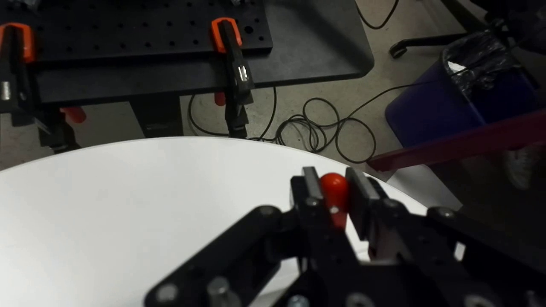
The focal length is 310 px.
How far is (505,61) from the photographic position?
1002 millimetres

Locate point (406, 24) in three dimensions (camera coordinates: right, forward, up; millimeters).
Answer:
(637, 1487, 612)

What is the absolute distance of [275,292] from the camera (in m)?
0.303

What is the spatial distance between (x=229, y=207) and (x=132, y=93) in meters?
0.156

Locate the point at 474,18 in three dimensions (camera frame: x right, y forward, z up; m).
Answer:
(0.836, 1.293, 0.556)

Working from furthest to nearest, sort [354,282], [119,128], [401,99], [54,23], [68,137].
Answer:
[401,99] > [119,128] > [68,137] > [54,23] > [354,282]

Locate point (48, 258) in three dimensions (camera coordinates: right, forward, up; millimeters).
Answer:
(-198, 277, -93)

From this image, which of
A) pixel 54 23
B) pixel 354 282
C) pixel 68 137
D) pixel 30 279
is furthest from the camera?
pixel 68 137

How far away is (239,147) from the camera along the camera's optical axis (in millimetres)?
345

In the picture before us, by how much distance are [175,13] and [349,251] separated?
0.343 m

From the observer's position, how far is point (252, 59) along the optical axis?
367 millimetres

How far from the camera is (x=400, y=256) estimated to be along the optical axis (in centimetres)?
10.3

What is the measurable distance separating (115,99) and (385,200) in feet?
0.975

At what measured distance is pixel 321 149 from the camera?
1.181 m

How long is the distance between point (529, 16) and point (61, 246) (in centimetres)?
123.3

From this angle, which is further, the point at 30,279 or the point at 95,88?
the point at 95,88

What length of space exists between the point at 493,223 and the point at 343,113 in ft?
2.471

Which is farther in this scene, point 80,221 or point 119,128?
point 119,128

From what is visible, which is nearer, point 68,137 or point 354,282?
point 354,282

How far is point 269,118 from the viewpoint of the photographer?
115.7cm

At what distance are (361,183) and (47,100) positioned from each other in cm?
31.1

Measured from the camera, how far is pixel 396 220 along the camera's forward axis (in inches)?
4.57

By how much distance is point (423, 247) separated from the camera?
0.095m
